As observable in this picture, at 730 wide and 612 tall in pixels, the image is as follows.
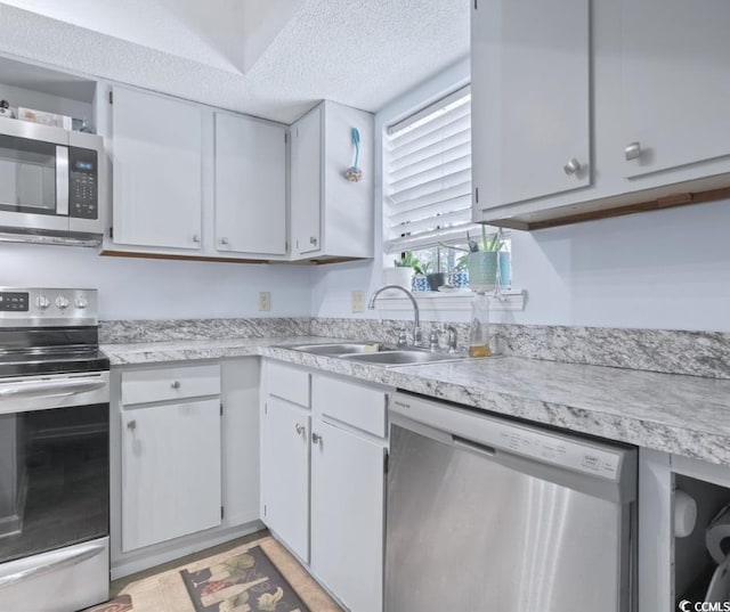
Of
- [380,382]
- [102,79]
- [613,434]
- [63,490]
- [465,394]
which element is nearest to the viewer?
[613,434]

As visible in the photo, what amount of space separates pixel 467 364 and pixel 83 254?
1970 mm

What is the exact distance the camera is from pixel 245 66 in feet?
6.40

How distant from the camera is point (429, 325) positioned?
1.97 metres

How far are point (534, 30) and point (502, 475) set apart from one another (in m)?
1.20

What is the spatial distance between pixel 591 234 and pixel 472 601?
1110mm

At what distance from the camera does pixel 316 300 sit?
112 inches

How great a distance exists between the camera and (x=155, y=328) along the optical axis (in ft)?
7.64

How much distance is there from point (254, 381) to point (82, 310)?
0.89 meters

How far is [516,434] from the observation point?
2.89 feet

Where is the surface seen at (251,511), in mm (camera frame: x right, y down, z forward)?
(-560, 1013, 2119)

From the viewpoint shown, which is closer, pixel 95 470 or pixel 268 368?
pixel 95 470

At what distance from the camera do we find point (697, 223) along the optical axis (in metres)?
1.15

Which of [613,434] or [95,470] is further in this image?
[95,470]

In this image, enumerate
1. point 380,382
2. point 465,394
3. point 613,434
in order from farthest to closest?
point 380,382 → point 465,394 → point 613,434

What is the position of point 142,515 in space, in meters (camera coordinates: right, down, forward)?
(-0.95, 0.89, 1.83)

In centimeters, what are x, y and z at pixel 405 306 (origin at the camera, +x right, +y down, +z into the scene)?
(20, 0, 213)

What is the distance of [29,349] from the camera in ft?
6.21

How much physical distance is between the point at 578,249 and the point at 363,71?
123cm

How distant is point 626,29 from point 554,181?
370 millimetres

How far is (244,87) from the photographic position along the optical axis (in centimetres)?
207

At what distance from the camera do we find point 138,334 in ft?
7.48

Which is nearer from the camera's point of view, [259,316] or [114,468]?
[114,468]
